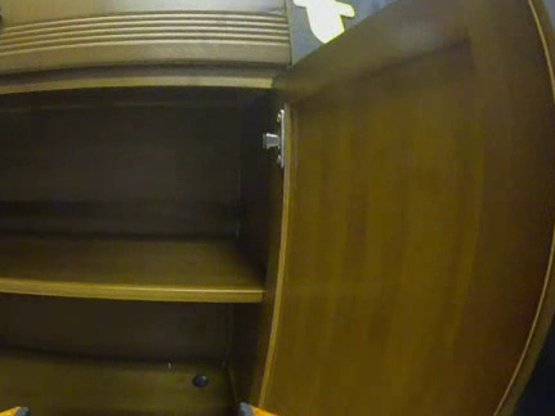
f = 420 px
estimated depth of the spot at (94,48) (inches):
13.2
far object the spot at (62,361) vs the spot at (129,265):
spot at (62,361)
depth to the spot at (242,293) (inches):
16.6
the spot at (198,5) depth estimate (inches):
13.7
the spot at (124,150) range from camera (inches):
26.3
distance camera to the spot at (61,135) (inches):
25.0
